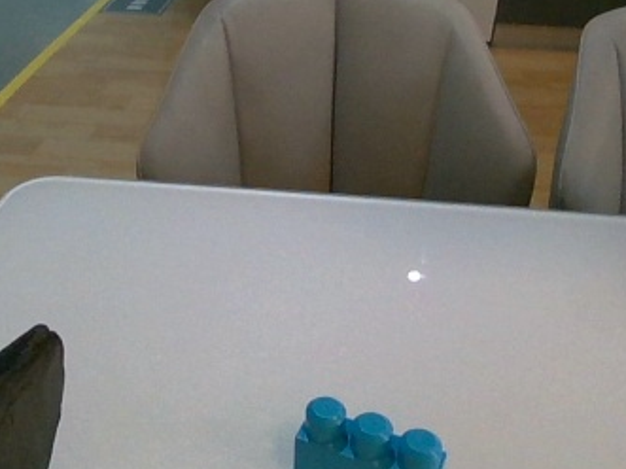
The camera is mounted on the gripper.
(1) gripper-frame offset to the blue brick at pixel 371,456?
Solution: right by 36 millimeters, then down by 300 millimeters, then forward by 246 millimeters
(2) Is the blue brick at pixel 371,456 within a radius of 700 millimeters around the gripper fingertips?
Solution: yep
